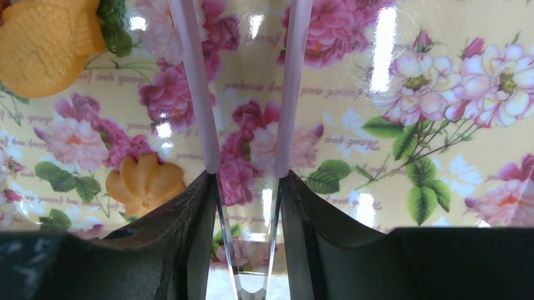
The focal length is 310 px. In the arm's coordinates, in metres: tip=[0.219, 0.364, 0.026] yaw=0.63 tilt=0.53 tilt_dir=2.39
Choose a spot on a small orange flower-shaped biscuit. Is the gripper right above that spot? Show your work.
Small orange flower-shaped biscuit: pixel (144, 185)
Going straight down, the gripper lands at: (251, 168)
Gap right in the picture ≈ -0.051 m
Gap up in the picture ≈ -0.006 m
Picture right, in the arm's axes = (cos(yaw), sin(yaw)) = (cos(0.63), sin(0.63)) = (0.808, 0.589)
Picture up, in the arm's axes = (-sin(yaw), cos(yaw)) = (-0.589, 0.808)
Move = gap right × picture right + gap up × picture up = -0.051 × (0.808, 0.589) + (-0.006) × (-0.589, 0.808) = (-0.038, -0.035) m
New position = tip + move = (0.219, 0.364) + (-0.038, -0.035) = (0.181, 0.329) m
Distance to move = √((-0.038)² + (-0.035)²) = 0.052 m
Lined up (within 0.02 m)? 0.052 ≥ 0.02, so no
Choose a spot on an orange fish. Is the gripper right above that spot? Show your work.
Orange fish: pixel (49, 35)
Going straight down, the gripper lands at: (251, 168)
Gap right in the picture ≈ -0.076 m
Gap up in the picture ≈ 0.064 m
Picture right, in the arm's axes = (cos(yaw), sin(yaw)) = (cos(0.63), sin(0.63)) = (0.808, 0.589)
Picture up, in the arm's axes = (-sin(yaw), cos(yaw)) = (-0.589, 0.808)
Move = gap right × picture right + gap up × picture up = -0.076 × (0.808, 0.589) + 0.064 × (-0.589, 0.808) = (-0.099, 0.007) m
New position = tip + move = (0.219, 0.364) + (-0.099, 0.007) = (0.120, 0.371) m
Distance to move = √((-0.099)² + 0.007²) = 0.099 m
Lined up (within 0.02 m)? 0.099 ≥ 0.02, so no
